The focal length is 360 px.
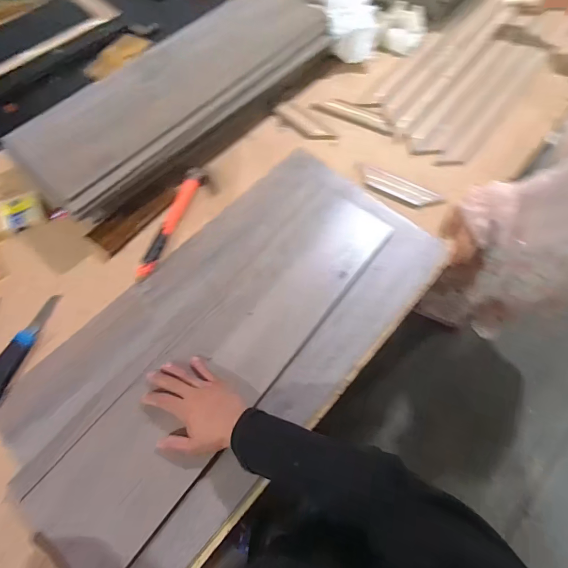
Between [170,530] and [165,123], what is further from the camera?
[165,123]

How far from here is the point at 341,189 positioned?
706 mm

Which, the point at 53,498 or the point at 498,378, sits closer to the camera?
the point at 53,498

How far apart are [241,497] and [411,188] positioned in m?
0.610

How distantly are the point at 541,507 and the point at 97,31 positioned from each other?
6.467ft

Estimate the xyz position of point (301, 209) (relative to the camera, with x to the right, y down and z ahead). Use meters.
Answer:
(0.033, -0.142, 0.679)

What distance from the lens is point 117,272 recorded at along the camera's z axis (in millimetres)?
628

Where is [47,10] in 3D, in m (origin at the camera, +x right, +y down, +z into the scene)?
(-0.606, -0.701, 0.904)

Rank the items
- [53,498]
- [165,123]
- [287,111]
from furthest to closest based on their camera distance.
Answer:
[287,111] → [165,123] → [53,498]

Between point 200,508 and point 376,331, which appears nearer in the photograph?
point 200,508

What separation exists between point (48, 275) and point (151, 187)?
0.238m

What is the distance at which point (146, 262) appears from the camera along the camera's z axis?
636mm

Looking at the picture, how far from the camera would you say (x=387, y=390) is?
1.304m

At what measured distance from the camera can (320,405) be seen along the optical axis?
1.799 feet

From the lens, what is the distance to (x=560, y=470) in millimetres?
1454

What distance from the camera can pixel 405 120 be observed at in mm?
784

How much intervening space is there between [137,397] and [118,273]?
0.737 feet

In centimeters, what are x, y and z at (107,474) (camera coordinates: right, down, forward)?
(-23.4, 25.2, 47.9)

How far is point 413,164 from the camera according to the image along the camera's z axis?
731 mm

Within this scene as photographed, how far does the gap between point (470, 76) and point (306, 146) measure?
44.5 cm

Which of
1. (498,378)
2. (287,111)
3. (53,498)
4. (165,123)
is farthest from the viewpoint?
(498,378)

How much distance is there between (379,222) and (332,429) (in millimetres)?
918

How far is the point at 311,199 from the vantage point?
69.1 cm
